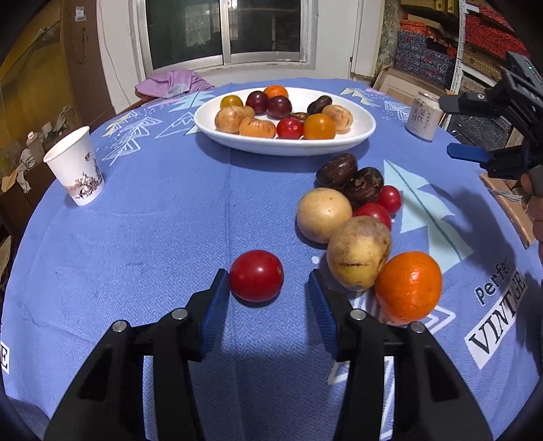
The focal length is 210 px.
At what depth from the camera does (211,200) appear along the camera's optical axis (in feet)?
0.607

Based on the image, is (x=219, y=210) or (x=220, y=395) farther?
(x=219, y=210)

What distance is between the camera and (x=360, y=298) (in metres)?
0.125

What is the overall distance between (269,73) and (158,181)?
4.347ft

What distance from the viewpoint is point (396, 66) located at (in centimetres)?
102.9

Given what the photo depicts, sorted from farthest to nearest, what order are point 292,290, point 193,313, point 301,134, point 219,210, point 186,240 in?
point 301,134 > point 219,210 > point 186,240 > point 292,290 > point 193,313

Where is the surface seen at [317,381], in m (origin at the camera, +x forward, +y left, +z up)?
(0.091, -0.028, -0.089)

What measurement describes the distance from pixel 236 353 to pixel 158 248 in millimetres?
100

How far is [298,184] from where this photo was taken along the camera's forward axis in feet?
0.652

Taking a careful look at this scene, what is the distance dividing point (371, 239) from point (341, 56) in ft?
5.284

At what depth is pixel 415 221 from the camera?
0.168 m

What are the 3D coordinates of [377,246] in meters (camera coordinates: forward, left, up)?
(0.104, -0.060, -0.012)

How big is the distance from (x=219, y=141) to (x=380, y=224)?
18.5cm

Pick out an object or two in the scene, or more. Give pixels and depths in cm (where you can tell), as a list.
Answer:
- purple cloth [169, 82]: 79.6 cm
- lone red tomato [257, 275]: 10.8 cm
- paper cup [76, 166]
- white plate [356, 132]
- cardboard box [509, 207]

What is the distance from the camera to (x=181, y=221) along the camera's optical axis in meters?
0.169

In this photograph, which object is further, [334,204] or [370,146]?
[370,146]

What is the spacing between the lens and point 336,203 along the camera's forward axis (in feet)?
0.461

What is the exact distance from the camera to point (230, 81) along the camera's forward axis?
1.112 m
